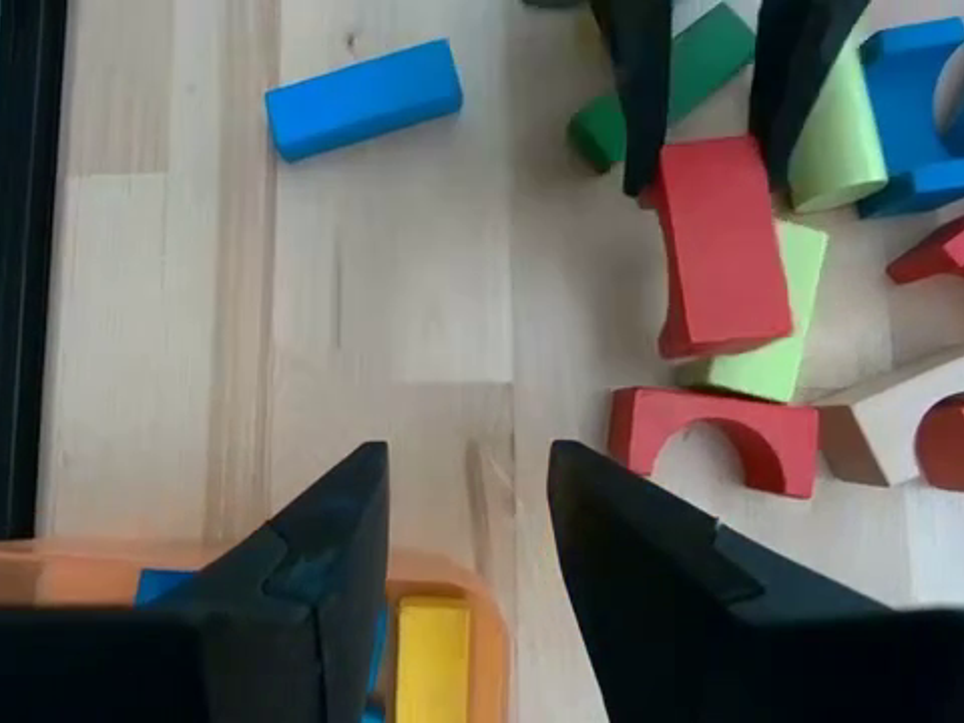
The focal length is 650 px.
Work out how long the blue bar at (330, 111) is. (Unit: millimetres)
74

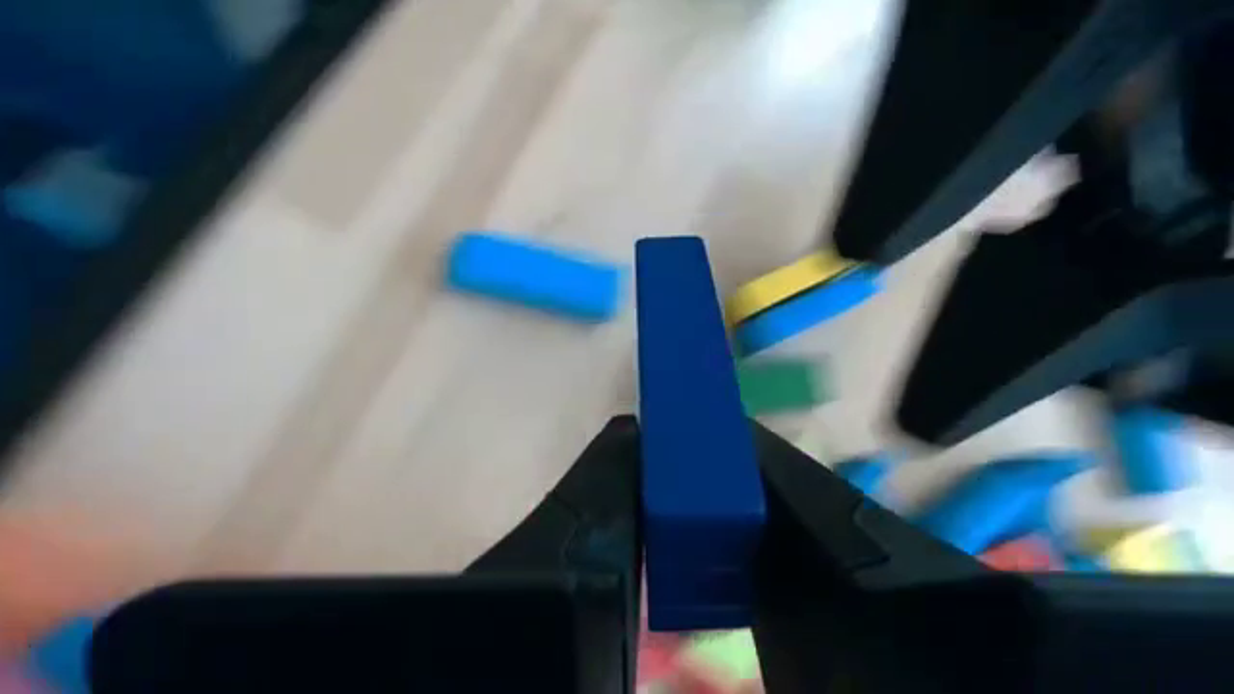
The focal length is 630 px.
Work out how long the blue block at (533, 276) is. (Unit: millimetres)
77

